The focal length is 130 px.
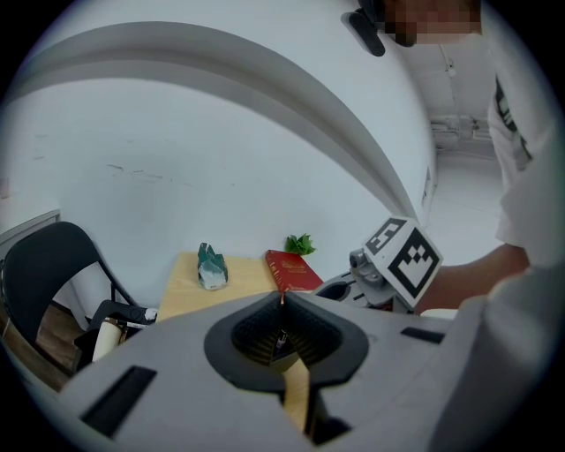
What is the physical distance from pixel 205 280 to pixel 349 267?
3.599ft

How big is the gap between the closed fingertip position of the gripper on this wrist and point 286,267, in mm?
438

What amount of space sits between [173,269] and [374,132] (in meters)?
1.038

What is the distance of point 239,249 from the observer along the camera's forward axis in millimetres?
576

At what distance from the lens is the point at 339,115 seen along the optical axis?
47.3 cm

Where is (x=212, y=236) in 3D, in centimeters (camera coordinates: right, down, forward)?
(-28.8, 4.2, 50.5)

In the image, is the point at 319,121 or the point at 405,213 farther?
the point at 405,213

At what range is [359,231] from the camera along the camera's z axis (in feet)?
3.168

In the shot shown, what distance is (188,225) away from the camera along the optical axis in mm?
452

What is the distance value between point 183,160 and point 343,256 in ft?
3.656

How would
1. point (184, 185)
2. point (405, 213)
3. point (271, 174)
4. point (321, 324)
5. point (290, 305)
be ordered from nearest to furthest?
point (321, 324) → point (290, 305) → point (184, 185) → point (271, 174) → point (405, 213)

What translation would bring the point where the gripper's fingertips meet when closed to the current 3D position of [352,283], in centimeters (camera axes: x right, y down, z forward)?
(8.7, 2.6, 5.0)

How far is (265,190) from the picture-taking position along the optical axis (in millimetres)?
549

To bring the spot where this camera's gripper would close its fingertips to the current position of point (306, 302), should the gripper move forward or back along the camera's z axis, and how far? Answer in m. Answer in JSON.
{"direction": "back", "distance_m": 0.022}

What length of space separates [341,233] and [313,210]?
31.5 cm

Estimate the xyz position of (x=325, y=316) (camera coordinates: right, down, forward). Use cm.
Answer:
(2.4, 5.2, 6.6)

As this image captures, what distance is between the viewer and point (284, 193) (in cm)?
59.3

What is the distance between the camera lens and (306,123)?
0.525m

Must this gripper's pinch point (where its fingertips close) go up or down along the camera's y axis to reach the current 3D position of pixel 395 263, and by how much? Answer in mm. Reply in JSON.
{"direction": "up", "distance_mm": 18}

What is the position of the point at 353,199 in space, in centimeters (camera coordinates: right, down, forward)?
(47.1, -17.9, 81.7)

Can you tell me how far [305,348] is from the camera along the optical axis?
0.073 m

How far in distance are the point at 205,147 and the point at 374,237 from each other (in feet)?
1.819

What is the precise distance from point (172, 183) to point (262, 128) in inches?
15.76

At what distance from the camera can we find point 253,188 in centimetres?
52.4

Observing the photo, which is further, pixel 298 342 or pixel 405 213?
pixel 405 213

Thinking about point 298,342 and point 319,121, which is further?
point 319,121

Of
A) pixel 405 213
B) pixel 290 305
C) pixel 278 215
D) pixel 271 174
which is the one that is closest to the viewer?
pixel 290 305
